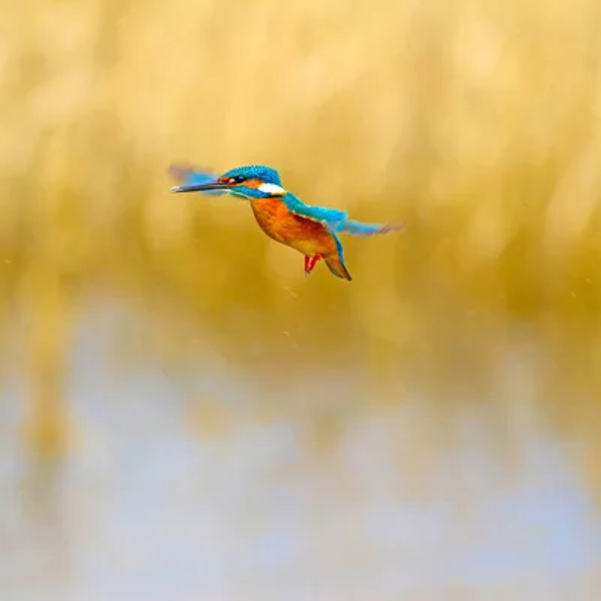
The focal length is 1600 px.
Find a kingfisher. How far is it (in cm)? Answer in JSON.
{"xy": [284, 214], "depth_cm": 105.6}
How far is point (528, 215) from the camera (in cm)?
111.2
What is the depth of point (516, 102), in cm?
110.9
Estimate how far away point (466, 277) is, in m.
1.103
